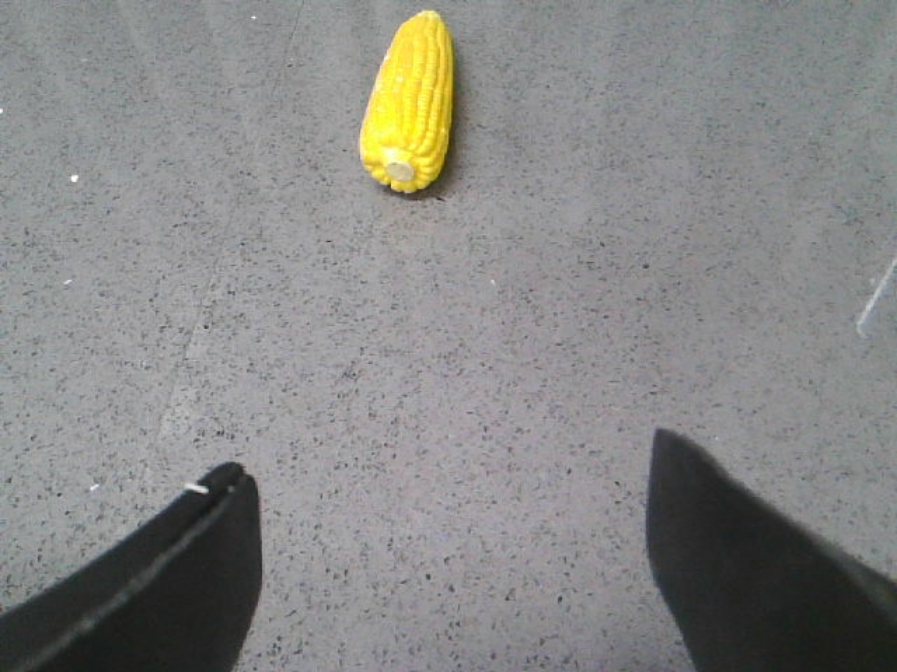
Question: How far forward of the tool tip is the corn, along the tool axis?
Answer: Roughly 11.9 in

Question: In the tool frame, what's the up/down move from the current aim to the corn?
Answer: Up by 1.1 in

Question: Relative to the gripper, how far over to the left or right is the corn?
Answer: Left by 1.1 in

